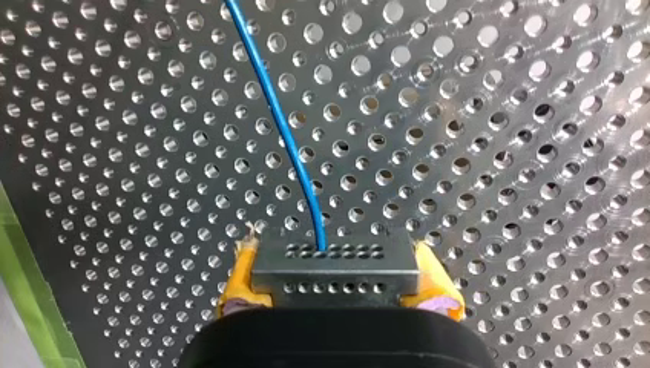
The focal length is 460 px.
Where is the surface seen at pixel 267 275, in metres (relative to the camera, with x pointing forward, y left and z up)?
(0.112, 0.014, -0.019)

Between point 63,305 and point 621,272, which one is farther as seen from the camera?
point 63,305

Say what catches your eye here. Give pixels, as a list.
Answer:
- thin blue cable [287,138]

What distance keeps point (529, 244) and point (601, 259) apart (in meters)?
0.04

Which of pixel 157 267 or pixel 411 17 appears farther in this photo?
pixel 157 267

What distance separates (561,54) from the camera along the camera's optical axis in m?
0.21

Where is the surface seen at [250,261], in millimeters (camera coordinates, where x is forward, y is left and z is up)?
(124, 21, -17)

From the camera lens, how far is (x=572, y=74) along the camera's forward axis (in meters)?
0.21

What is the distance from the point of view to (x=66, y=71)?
0.884 feet

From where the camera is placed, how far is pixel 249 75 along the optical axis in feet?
0.80

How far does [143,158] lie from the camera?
0.920ft

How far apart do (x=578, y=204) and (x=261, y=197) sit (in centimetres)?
17.0

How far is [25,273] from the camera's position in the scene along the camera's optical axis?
345 mm

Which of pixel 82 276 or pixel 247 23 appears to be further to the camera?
pixel 82 276

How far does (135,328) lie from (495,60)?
11.74 inches

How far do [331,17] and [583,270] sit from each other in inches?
7.24

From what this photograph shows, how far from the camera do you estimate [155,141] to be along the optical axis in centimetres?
27.4

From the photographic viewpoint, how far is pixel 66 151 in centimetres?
29.1
